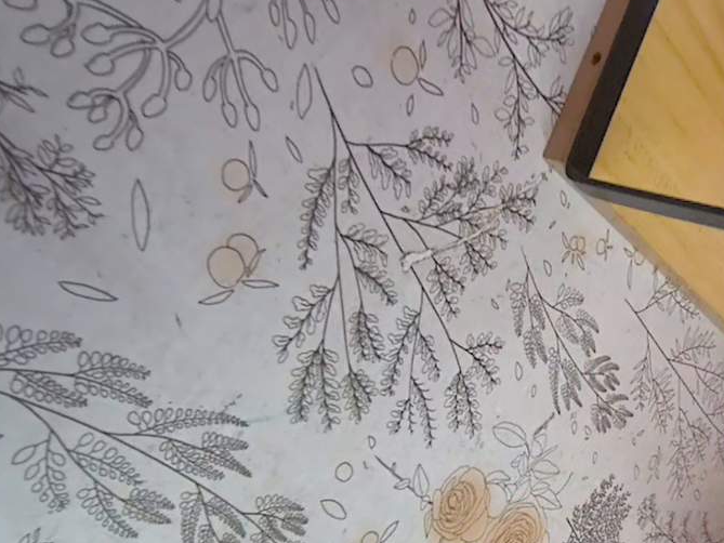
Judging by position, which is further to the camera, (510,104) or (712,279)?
(712,279)

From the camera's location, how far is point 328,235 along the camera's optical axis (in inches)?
8.12

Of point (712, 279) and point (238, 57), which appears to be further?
point (712, 279)

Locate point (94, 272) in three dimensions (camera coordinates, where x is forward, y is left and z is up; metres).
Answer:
(0.178, 0.052, -0.002)

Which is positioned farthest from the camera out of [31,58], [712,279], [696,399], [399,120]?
[696,399]

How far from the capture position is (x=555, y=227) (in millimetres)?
254

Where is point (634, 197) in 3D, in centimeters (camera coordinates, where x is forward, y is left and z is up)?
(21.0, -8.1, 2.2)

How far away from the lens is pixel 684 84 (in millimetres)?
260

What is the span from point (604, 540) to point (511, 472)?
8.5cm

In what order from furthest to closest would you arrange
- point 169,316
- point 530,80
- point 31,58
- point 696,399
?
point 696,399 > point 530,80 > point 169,316 > point 31,58

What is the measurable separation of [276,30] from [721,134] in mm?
188

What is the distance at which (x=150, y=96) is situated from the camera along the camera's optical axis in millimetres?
178

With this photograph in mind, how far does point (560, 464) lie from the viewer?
282 mm

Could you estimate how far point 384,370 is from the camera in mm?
224

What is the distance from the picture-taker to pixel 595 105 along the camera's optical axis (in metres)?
0.239

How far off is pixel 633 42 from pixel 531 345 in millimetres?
104

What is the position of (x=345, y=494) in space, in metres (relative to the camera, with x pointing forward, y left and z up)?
(0.224, 0.004, -0.063)

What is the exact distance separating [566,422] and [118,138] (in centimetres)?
18.2

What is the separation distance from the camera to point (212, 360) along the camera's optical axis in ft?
0.639

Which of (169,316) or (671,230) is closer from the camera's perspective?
(169,316)

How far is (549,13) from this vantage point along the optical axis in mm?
234

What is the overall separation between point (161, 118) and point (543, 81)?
11.7 centimetres
